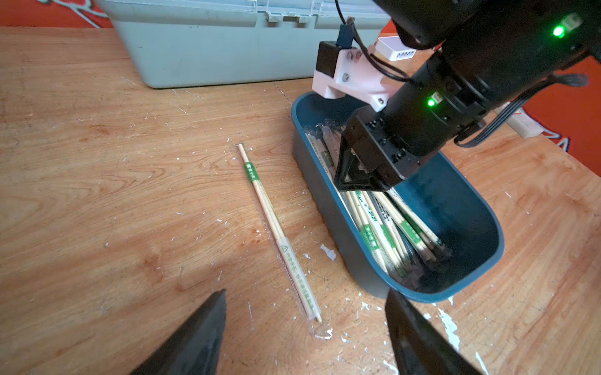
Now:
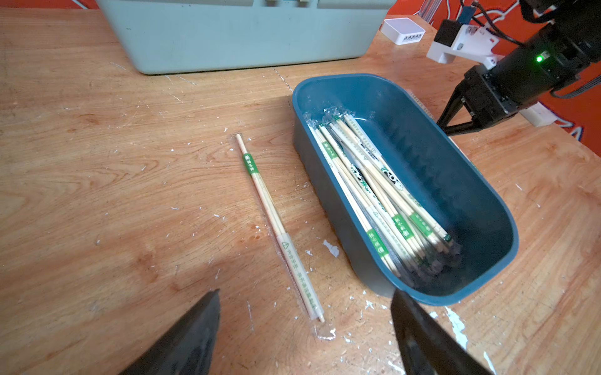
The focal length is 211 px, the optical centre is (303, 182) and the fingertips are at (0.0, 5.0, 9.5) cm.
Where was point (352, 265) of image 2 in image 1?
[348, 268]
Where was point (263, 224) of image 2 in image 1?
[263, 229]
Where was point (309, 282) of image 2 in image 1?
[307, 283]
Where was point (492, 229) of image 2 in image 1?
[480, 232]
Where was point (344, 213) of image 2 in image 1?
[340, 218]
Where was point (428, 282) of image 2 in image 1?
[419, 281]
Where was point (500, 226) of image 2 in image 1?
[487, 229]
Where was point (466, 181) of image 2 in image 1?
[455, 188]
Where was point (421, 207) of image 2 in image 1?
[414, 213]
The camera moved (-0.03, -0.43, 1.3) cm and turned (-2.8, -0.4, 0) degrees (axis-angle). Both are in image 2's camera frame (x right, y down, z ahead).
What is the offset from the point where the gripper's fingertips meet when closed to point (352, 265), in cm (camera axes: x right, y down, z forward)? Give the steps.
In image 1: (348, 268)
Lens distortion: small
Corrected for the turn = (348, 268) rotated by (2.8, 0.4, 0) degrees = (349, 256)
Shift in y = 256 - 265 = -9 px, too small to triangulate
Estimated depth ≈ 20.0 cm
Right of the camera ≈ 4.7 cm
Down from the camera ≈ 7.5 cm
Offset = (right, down, depth) - fingertips = (4.7, 7.5, 20.0) - (0.0, 5.0, 9.5) = (4.7, 2.5, 10.5) cm
Would the fingertips close on that exact spot? no
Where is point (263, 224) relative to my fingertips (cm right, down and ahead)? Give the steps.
In image 1: (263, 229)
Lens distortion: small
Corrected for the turn = (263, 229) rotated by (2.8, 0.4, 0) degrees = (265, 218)
Shift in y = 218 - 224 = -6 px, too small to triangulate
Estimated depth ≈ 21.3 cm
Right of the camera = (x - centre x) · depth / focal length = (263 - 303) · 21.3 / 211 = -4.0 cm
Down from the camera = (y - centre y) · depth / focal length = (224 - 182) · 21.3 / 211 = 4.2 cm
Offset = (right, down, depth) - fingertips = (-4.0, 4.2, 21.3) - (0.0, 5.0, 9.5) = (-4.0, -0.8, 11.8) cm
Would the fingertips close on that exact spot? no
